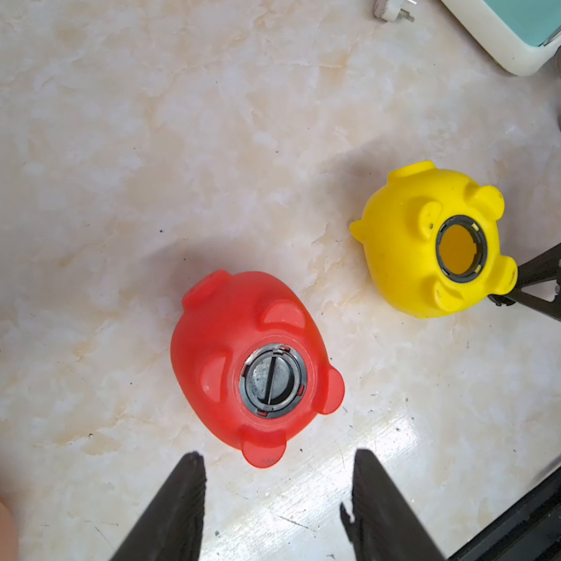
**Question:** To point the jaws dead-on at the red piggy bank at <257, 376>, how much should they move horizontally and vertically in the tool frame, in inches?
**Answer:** left by 0.4, down by 2.7

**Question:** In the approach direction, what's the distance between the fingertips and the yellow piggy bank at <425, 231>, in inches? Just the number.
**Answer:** 6.7

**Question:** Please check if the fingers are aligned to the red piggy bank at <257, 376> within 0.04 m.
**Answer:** no

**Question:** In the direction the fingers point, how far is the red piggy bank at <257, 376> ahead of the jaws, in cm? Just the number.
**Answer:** 11.1

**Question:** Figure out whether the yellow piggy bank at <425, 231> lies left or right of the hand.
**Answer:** right

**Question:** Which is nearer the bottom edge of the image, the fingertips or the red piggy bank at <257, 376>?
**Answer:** the fingertips

